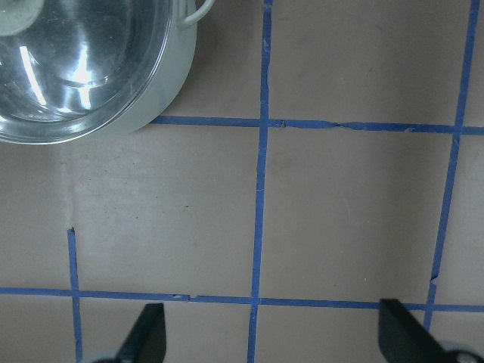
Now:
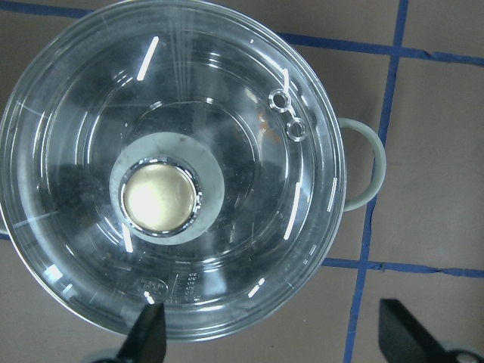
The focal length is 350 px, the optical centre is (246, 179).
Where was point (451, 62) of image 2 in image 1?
out of view
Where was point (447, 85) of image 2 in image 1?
out of view
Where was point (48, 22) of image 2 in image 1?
out of view
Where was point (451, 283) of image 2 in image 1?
[353, 138]
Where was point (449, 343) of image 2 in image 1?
[357, 198]
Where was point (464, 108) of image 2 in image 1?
out of view
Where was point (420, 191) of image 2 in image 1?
[312, 45]
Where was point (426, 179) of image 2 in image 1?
[317, 33]
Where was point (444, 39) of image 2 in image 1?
out of view
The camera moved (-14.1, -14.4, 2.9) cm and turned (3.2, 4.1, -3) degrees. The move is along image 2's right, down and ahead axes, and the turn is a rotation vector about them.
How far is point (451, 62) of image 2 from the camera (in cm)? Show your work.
Match in image 1: out of view, so can't triangulate
Depth by eye ≈ 37.5 cm
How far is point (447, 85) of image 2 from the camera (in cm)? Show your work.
Match in image 1: out of view, so can't triangulate
Depth by eye ≈ 37.8 cm
